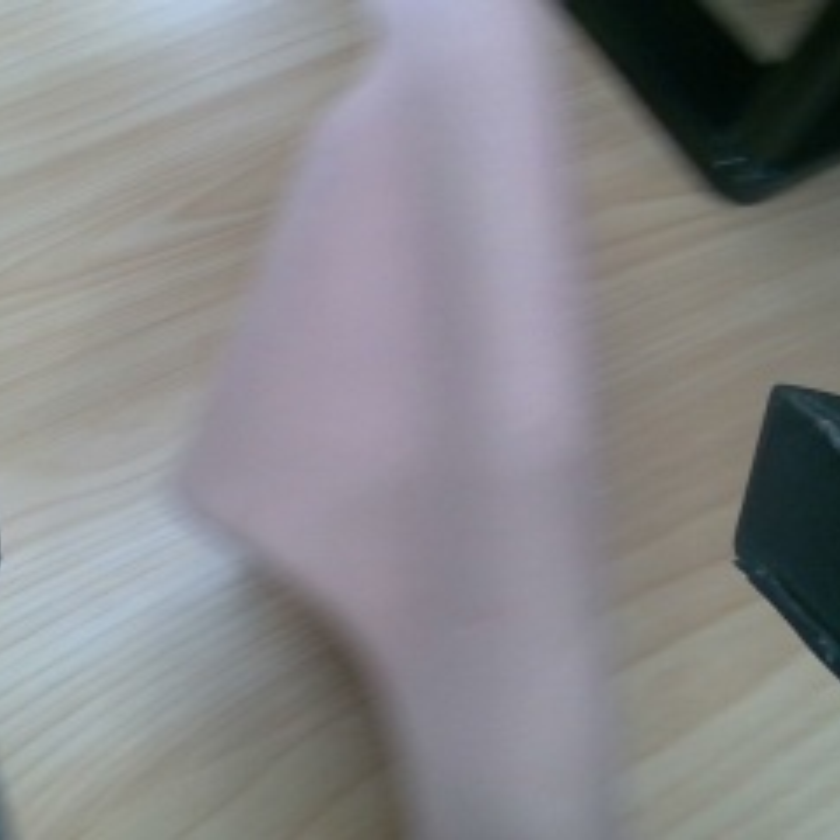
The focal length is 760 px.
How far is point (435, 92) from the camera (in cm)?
26.0
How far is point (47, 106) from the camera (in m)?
0.264
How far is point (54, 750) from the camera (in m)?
0.192
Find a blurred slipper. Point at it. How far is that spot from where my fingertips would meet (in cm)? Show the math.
Where the fingertips would meet: at (386, 434), depth ≈ 11.2 cm
Blurred slipper: at (435, 456), depth ≈ 21.5 cm
Ahead = object depth − fingertip depth = 21.5 − 11.2 = 10.3 cm
Right of the fingertips ≈ 2.3 cm
Down from the fingertips ≈ 0.8 cm
Distance = √(ahead² + right² + down²) = √(10.3² + 2.3² + 0.8²) = 10.6 cm
